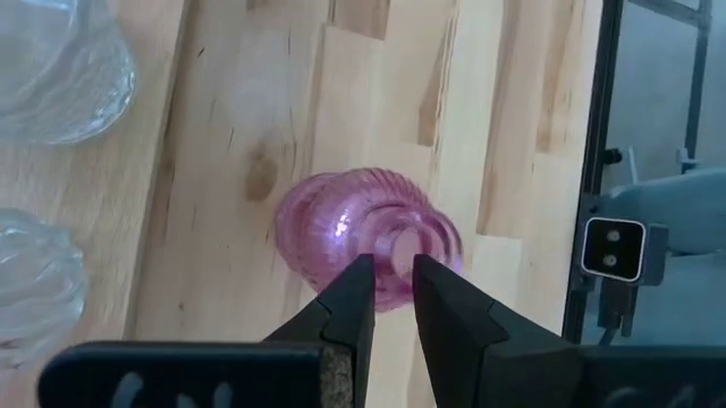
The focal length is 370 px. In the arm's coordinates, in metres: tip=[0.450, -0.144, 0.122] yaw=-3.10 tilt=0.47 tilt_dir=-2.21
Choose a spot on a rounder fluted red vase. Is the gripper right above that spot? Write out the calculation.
Rounder fluted red vase: at (354, 213)
Going straight down, the gripper lands at: (397, 270)
Offset right in the image ≈ -0.008 m
Offset up in the image ≈ 0.016 m
Image right, in the arm's axes = (cos(yaw), sin(yaw)) = (cos(-3.10), sin(-3.10)) = (-0.999, -0.042)
Image up, in the arm's axes = (-sin(yaw), cos(yaw)) = (0.042, -0.999)
Move = offset right × image right + offset up × image up = -0.008 × (-0.999, -0.042) + 0.016 × (0.042, -0.999) = (0.009, -0.016) m
New position = tip + move = (0.450, -0.144) + (0.009, -0.016) = (0.459, -0.160) m
Length of the move = √(0.009² + (-0.016)²) = 0.018 m
Lined up (within 0.02 m)? 0.018 < 0.02, so yes
